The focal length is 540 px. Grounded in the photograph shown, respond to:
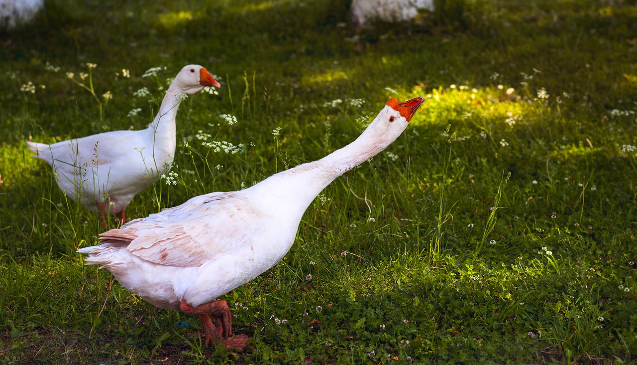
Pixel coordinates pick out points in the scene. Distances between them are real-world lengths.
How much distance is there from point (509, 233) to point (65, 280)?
3523 mm

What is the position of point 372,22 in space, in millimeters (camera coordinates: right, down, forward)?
(959, -2832, 9641)

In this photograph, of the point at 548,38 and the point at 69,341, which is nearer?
the point at 69,341

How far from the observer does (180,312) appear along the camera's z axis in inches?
149

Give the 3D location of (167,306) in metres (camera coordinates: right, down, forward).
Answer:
(-0.91, 0.75, 3.28)

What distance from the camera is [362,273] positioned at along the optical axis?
4.12 metres

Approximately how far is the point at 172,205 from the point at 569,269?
11.4 ft

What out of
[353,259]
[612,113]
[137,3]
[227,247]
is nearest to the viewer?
[227,247]

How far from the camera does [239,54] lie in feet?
29.6

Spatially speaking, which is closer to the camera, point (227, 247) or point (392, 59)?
point (227, 247)

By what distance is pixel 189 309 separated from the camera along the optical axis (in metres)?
3.13

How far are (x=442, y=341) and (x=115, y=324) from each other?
2149 mm

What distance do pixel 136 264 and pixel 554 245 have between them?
321 centimetres

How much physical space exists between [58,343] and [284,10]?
344 inches

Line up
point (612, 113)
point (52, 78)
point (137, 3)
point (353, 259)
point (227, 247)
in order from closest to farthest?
point (227, 247)
point (353, 259)
point (612, 113)
point (52, 78)
point (137, 3)

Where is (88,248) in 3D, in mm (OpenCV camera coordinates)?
(-1351, 385, 3195)

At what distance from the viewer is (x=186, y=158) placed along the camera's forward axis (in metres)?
5.91

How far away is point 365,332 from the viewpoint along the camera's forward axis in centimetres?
344

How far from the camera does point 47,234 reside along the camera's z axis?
15.4 ft

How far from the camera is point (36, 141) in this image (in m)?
6.34

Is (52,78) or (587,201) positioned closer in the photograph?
(587,201)

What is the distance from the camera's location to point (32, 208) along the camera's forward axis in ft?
17.4

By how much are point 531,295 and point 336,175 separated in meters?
1.59
